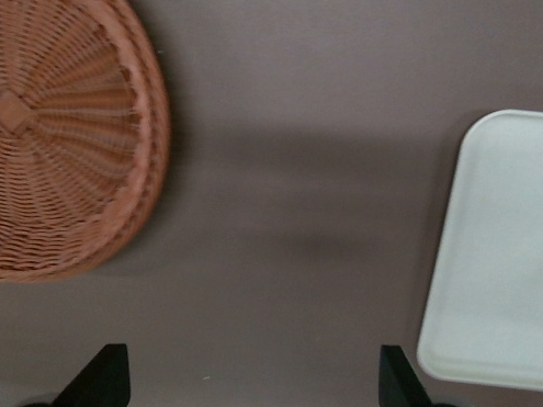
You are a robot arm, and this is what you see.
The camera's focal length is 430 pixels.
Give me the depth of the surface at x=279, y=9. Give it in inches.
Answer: It's 13.4in away.
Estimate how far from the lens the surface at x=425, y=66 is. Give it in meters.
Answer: Roughly 0.341m from the viewpoint.
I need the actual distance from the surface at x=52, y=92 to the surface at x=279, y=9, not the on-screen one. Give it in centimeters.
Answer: Best guess: 20.6cm.
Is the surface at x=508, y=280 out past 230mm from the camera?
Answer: yes
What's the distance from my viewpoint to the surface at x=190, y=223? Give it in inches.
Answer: The camera is 16.0in from the surface at x=190, y=223.
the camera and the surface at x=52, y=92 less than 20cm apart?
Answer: no
